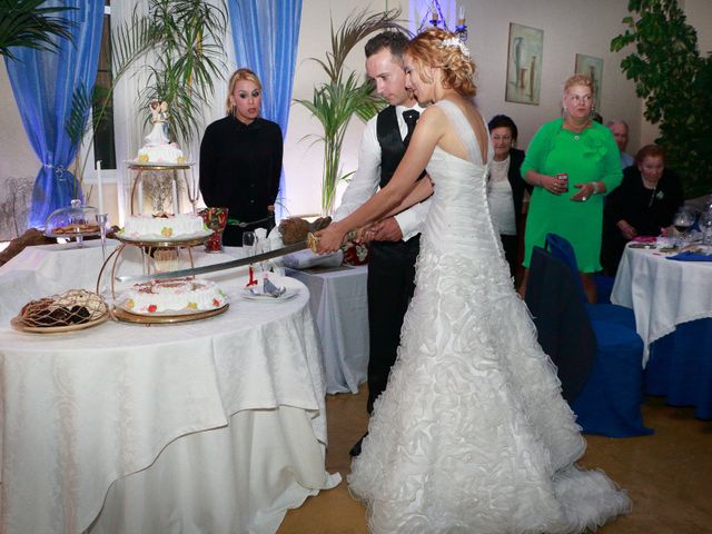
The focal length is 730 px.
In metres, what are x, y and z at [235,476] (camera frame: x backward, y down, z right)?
(-2.48, 0.72, -0.41)

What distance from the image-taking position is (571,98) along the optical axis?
4145 mm

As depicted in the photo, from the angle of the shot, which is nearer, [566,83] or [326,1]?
[566,83]

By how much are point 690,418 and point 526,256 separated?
1302 mm

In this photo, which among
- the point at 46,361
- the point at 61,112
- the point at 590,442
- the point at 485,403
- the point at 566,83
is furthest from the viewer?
the point at 61,112

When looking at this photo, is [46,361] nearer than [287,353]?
Yes

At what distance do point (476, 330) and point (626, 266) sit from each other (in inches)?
79.0

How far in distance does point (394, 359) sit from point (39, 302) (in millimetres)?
1487

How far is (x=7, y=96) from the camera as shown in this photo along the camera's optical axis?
4.98 m

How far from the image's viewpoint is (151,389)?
2.15 meters

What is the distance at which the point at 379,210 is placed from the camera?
2.66 metres

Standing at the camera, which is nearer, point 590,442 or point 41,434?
point 41,434

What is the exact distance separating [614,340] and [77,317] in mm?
2490

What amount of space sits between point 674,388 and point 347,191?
6.87 feet

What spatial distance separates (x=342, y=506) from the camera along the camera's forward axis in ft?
9.25

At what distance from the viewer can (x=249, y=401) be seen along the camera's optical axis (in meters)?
2.37

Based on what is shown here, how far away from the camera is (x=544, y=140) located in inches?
172

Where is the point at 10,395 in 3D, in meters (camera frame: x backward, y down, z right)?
(-2.07, 0.37, -0.98)

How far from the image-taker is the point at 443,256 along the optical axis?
2.50 meters

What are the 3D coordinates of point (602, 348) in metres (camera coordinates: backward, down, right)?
(-3.50, 0.39, 1.19)

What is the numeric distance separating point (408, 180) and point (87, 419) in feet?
4.21

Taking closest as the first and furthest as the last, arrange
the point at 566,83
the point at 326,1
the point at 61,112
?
the point at 566,83
the point at 61,112
the point at 326,1

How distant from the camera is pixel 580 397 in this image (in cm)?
359
